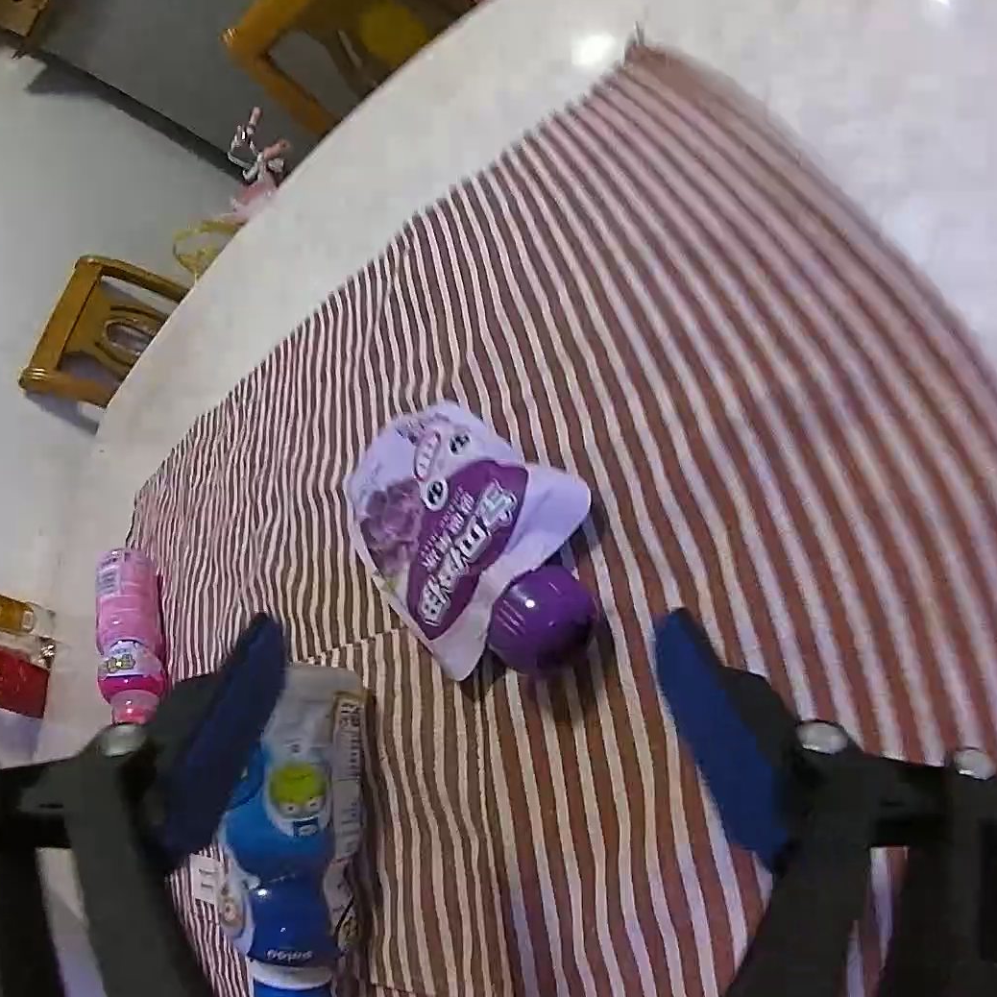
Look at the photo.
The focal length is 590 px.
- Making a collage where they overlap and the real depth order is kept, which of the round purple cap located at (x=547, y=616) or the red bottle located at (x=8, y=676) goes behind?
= the red bottle
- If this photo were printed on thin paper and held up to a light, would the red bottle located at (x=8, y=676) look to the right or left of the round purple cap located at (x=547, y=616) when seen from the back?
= right
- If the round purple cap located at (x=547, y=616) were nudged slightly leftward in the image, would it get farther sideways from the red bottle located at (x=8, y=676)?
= no
